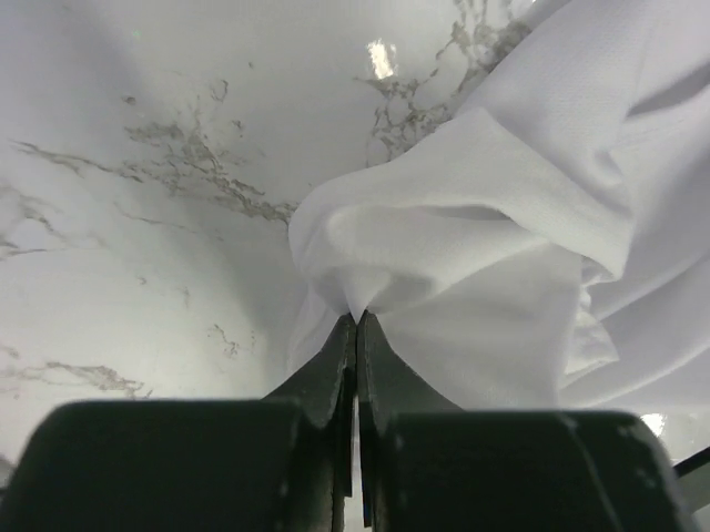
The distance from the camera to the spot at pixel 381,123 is 15 centimeters.
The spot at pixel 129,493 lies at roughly 3 centimeters from the camera.
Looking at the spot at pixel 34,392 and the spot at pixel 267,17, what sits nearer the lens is the spot at pixel 267,17.
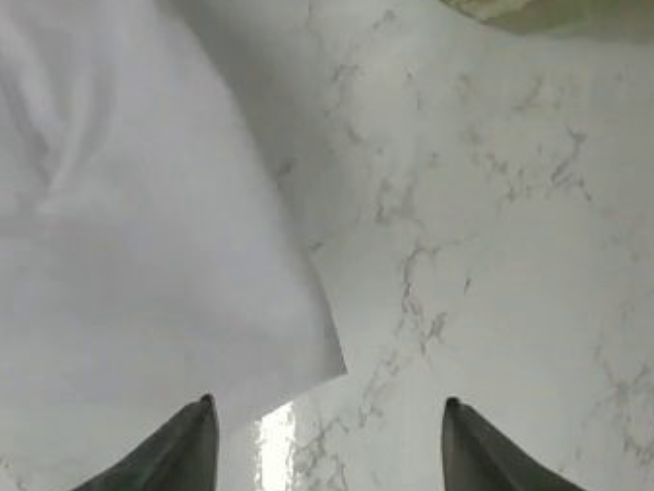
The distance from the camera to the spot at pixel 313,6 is 30 centimeters.
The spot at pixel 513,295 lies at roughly 33 centimeters from the camera.
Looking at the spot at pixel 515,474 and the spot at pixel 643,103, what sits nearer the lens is the spot at pixel 515,474.
